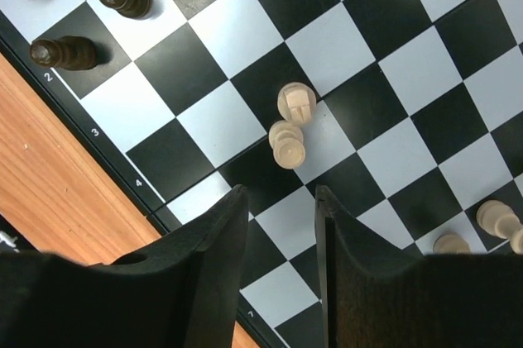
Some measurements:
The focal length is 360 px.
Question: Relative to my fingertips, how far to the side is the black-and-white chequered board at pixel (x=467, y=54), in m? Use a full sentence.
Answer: The lateral shift required before the jaws line up with the black-and-white chequered board at pixel (x=467, y=54) is 0.090 m right.

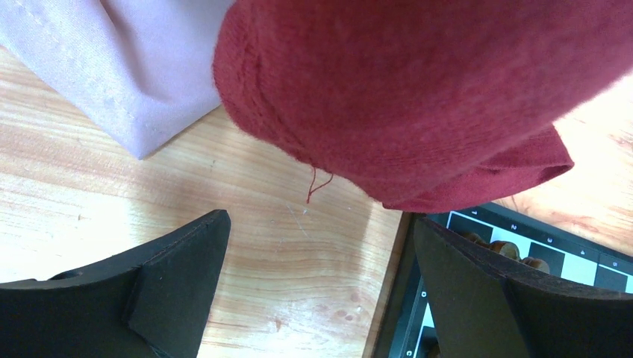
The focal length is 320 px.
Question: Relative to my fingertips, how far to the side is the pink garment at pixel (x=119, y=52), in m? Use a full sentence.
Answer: The lateral shift required before the jaws line up with the pink garment at pixel (x=119, y=52) is 0.078 m left.

